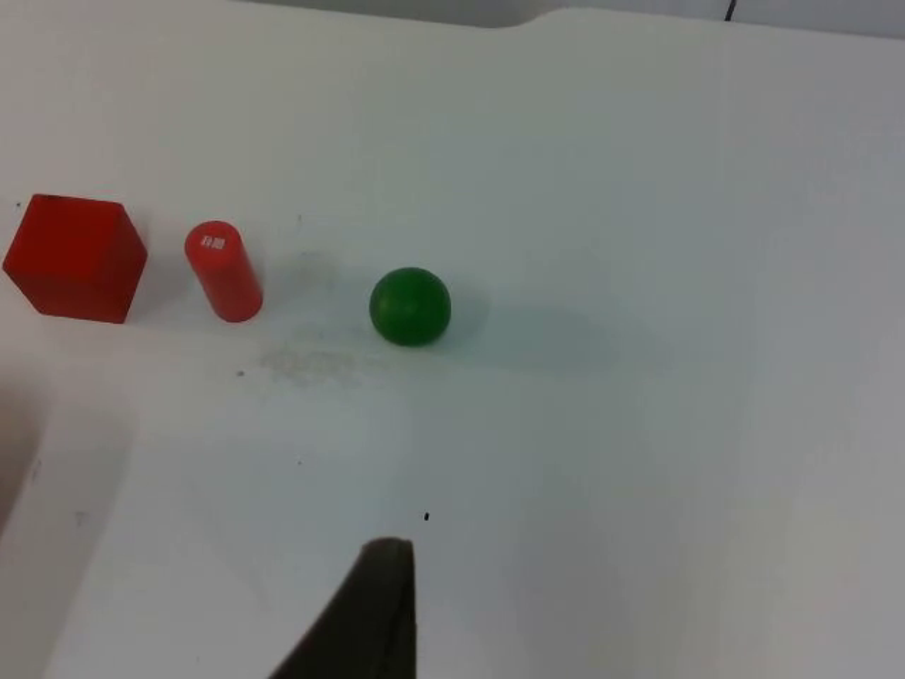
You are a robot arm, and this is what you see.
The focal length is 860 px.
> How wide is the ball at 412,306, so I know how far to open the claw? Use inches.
1.7 in
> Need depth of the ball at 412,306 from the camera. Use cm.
45.6 cm
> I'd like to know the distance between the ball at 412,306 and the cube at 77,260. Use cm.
17.5 cm
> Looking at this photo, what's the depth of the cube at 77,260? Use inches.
17.8 in
